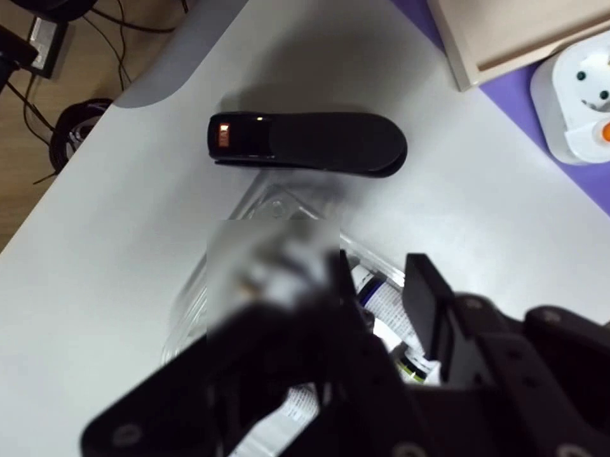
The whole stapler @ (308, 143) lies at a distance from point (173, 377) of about 8.7in.
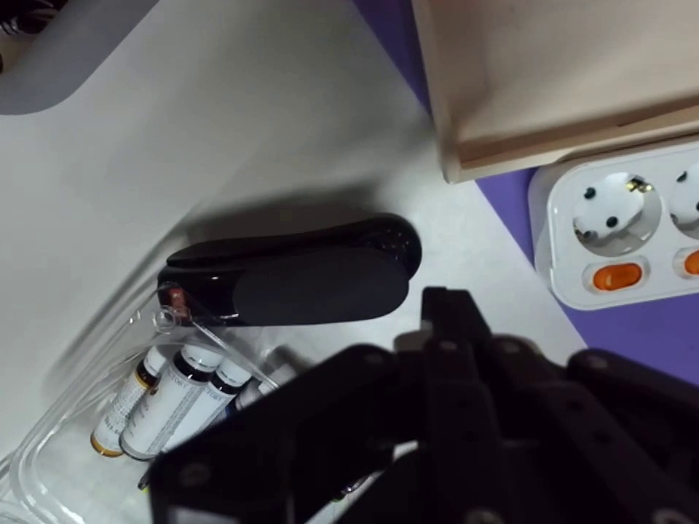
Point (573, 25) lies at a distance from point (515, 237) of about 4.2in.
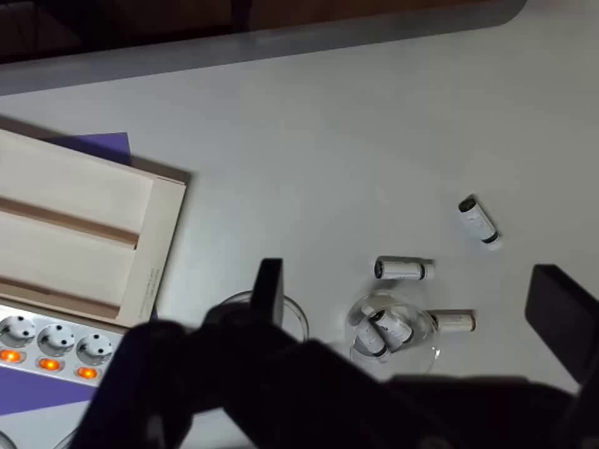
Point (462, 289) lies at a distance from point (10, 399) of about 23.6in.
